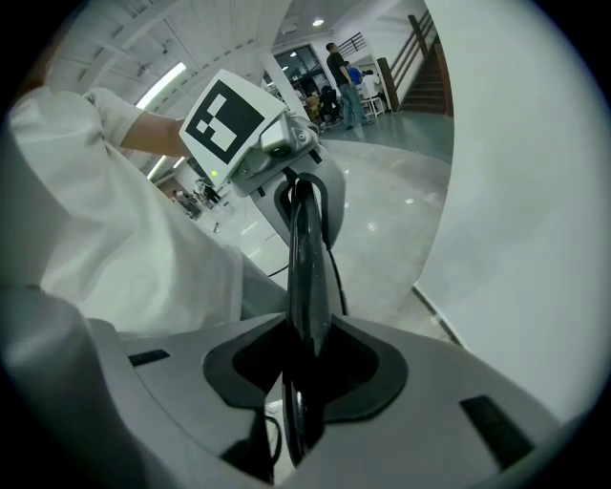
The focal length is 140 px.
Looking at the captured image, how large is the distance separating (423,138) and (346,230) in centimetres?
159.6

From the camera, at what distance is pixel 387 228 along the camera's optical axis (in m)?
1.18

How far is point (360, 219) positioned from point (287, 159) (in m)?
1.38

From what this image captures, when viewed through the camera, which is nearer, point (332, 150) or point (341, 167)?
point (341, 167)

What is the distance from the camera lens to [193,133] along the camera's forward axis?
8.9 cm

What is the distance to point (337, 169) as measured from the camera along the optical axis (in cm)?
13.0

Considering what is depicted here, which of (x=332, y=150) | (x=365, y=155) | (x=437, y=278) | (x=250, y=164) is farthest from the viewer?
(x=332, y=150)

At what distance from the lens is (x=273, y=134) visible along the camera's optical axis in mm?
98

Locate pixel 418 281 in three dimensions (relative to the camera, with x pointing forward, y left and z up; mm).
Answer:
(749, -683, -239)

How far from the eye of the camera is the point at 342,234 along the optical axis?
1.38 meters

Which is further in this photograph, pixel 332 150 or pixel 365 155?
pixel 332 150

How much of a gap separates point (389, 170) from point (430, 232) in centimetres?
110.3

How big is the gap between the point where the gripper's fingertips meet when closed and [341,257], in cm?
116.6

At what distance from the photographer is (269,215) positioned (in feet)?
0.54

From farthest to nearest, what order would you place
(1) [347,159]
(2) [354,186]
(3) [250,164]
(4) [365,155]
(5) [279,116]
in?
(1) [347,159], (4) [365,155], (2) [354,186], (3) [250,164], (5) [279,116]

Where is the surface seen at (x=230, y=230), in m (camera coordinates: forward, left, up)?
(2.722, 1.564, 0.242)

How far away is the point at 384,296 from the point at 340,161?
7.785 ft

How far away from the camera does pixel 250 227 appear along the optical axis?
7.752ft

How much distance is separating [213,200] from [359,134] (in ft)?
18.38

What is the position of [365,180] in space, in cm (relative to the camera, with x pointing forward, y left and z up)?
(173.0, -74.6, 80.3)

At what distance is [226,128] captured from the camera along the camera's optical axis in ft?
0.30

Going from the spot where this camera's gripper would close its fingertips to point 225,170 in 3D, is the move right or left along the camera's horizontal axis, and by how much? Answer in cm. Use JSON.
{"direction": "left", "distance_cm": 6.7}

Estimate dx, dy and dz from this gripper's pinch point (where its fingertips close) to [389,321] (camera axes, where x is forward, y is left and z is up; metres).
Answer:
(0.674, -0.528, -0.447)

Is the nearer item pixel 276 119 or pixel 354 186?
pixel 276 119

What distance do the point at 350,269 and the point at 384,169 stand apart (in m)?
1.50

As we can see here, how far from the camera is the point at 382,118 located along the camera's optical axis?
2.33 metres

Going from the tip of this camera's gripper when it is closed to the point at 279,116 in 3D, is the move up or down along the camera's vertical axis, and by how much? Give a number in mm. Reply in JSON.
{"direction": "up", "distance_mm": 154}
